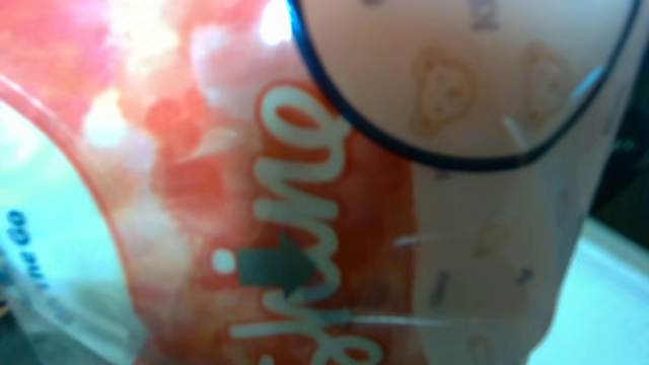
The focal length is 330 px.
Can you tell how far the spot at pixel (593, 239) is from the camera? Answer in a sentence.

I'd estimate 0.375 meters.

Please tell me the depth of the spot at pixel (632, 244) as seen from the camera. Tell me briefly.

Maybe 0.379 meters.

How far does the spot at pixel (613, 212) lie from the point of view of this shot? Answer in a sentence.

I'd estimate 0.392 meters.

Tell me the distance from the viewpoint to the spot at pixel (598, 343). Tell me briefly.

Around 0.402 meters.

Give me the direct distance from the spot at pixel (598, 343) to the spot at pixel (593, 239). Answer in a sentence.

The distance is about 0.138 meters.

